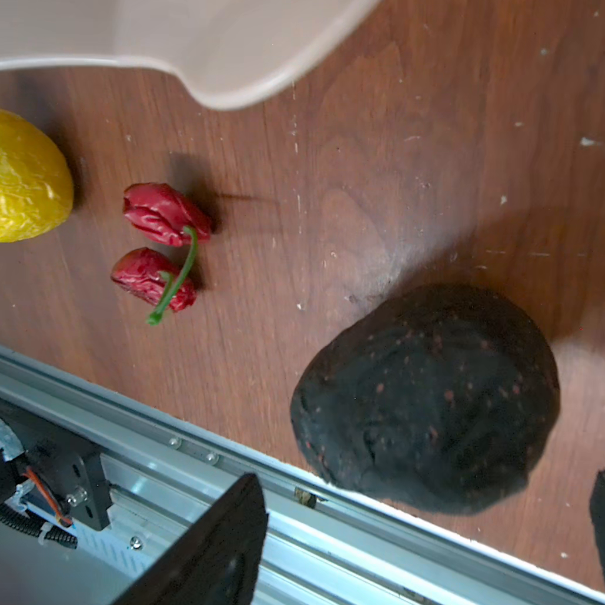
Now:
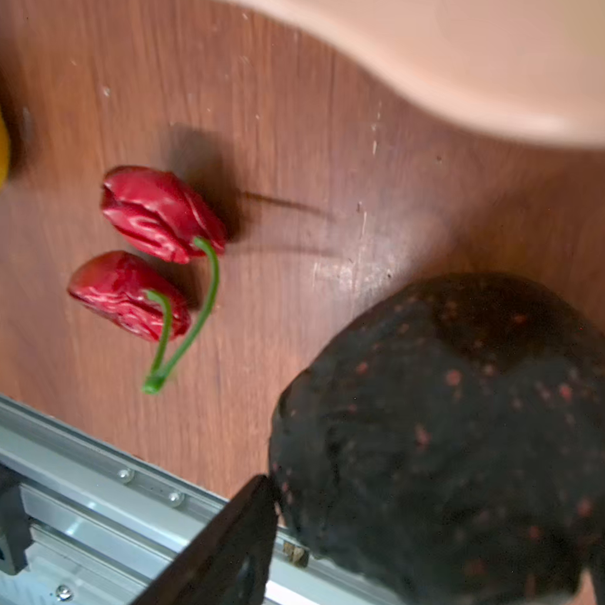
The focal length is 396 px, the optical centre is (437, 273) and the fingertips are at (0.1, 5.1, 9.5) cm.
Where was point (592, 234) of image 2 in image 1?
[445, 187]
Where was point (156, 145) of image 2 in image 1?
[162, 169]
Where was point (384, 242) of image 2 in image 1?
[314, 216]
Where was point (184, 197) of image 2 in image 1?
[176, 200]
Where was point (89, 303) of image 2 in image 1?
[124, 284]
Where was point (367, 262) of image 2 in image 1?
[306, 233]
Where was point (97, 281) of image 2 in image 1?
[127, 267]
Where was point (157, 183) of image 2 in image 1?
[157, 191]
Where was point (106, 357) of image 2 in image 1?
[147, 336]
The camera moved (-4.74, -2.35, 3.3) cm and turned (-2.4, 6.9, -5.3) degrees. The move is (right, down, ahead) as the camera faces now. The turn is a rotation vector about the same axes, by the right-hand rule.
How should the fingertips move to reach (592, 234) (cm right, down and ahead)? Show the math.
In image 1: (445, 187)
Lens distortion: small
Corrected for the turn = (445, 187) rotated by (2.4, -6.9, 5.3) degrees = (406, 168)
Shift in x = 406 − 592 = -186 px
Pixels from centre = 406 − 437 = -31 px
Depth = (focal length × move right − pixels from centre × move ahead) ÷ shift = (396 × (-4.74) − (-31) × 3.3) ÷ (-186) = (-1877.04 − (-102.3)) ÷ (-186) = -1774.74 ÷ (-186) = 9.5 cm
Right of the camera = (x − centre x) × depth ÷ focal length = (592 − 437) × 9.5 ÷ 396 = 3.7 cm
Down from the camera = (y − centre y) × depth ÷ focal length = (234 − 273) × 9.5 ÷ 396 = -0.9 cm
Offset = (right, down, depth) − fingertips = (3.7, -0.9, 9.5) − (0.1, 5.1, 9.5) = (3.6, -6.0, 0.0) cm
If I closed now, would that point be between the fingertips? no
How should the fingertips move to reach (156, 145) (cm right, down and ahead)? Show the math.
In image 1: (162, 169)
Lens distortion: small
Corrected for the turn = (162, 169) rotated by (2.4, -6.9, 5.3) degrees = (93, 109)
Shift in x = 93 − 156 = -63 px
Pixels from centre = 93 − 437 = -344 px
Depth = (focal length × move right − pixels from centre × move ahead) ÷ shift = (396 × (-4.74) − (-344) × 3.3) ÷ (-63) = (-1877.04 − (-1135.2)) ÷ (-63) = -741.84 ÷ (-63) = 11.8 cm
Right of the camera ≈ -8.4 cm
Down from the camera ≈ -3.5 cm
Offset = (right, down, depth) − fingertips = (-8.4, -3.5, 11.8) − (0.1, 5.1, 9.5) = (-8.5, -8.6, 2.3) cm
If I closed now, would that point be between the fingertips? no
